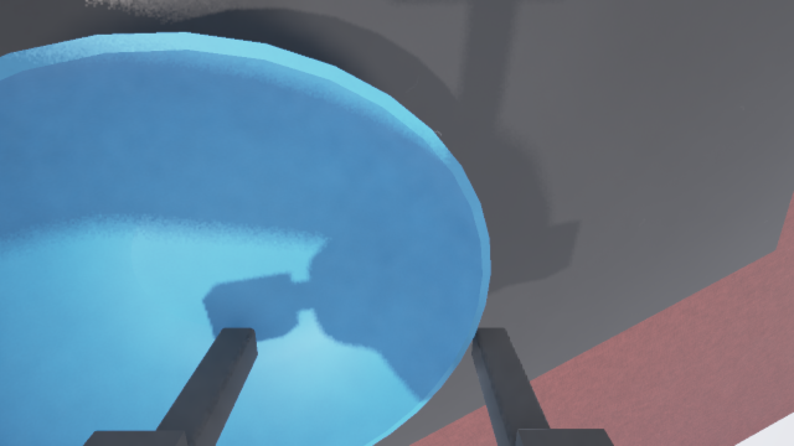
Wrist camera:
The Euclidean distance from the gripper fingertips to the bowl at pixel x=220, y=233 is 6.9 centimetres.
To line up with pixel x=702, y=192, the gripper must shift right.
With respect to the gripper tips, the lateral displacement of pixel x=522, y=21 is 5.7 centimetres to the right.
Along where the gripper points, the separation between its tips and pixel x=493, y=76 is 2.2 centimetres.
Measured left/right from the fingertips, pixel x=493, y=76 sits 4.8 centimetres to the right.
